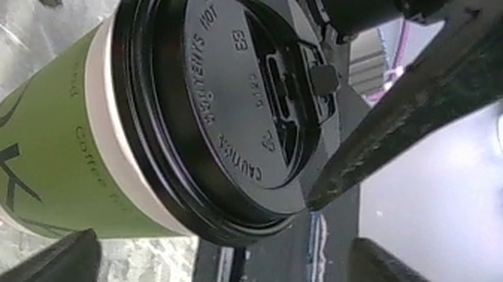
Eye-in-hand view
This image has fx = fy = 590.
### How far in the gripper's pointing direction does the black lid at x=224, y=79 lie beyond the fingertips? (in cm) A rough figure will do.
~4 cm

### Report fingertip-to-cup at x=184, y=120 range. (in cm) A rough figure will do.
~3 cm

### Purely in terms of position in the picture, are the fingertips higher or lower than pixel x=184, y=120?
lower

